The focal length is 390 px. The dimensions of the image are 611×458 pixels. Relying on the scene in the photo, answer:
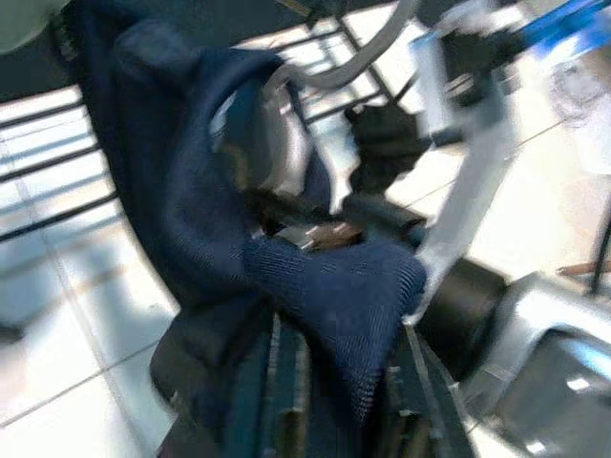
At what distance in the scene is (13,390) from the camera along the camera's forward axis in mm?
727

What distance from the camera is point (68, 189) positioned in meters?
0.832

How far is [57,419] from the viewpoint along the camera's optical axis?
733 mm

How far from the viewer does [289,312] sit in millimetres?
80

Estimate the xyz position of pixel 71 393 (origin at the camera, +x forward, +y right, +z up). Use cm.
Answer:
(75.0, -46.4, -32.0)

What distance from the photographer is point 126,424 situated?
2.489ft

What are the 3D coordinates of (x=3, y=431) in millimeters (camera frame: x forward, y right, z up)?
(708, -559, -370)

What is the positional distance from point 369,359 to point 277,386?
1.7cm

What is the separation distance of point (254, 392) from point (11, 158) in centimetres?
98.9

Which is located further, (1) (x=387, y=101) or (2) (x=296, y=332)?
(1) (x=387, y=101)

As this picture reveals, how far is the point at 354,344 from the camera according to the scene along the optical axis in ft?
0.233

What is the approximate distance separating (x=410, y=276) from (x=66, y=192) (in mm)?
932

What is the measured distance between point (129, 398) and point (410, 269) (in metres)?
0.856

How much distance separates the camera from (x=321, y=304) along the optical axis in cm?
7.7

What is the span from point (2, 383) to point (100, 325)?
0.186 metres

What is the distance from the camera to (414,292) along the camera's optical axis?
0.081 meters

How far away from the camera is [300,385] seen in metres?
0.068

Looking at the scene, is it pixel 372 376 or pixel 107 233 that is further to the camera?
pixel 107 233

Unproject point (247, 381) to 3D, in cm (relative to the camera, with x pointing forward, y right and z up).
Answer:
(6.9, -1.1, -2.7)

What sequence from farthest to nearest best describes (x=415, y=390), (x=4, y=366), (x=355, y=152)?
1. (x=355, y=152)
2. (x=4, y=366)
3. (x=415, y=390)

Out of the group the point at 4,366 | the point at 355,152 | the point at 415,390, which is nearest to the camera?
the point at 415,390
